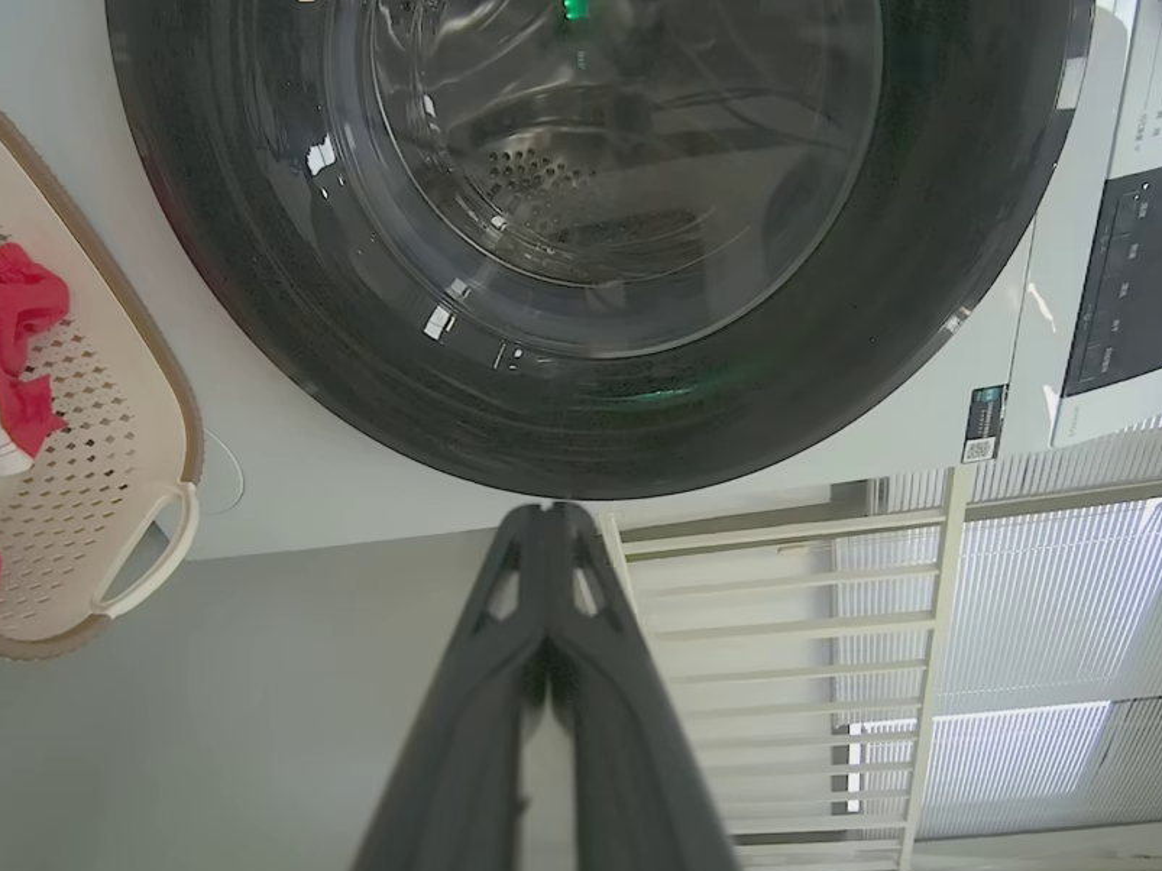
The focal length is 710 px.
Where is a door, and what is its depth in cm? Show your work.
Location: (249, 256)
Endpoints: (158, 197), (1039, 197)
Span in pixels = 1039 − 158 = 881 px
Real span ≈ 47.3 cm
Depth = focal length × real span ÷ span in pixels = 710 × 47.3 ÷ 881 = 38.1 cm
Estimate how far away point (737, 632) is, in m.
2.132
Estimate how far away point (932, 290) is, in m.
0.390
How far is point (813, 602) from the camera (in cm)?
205.0
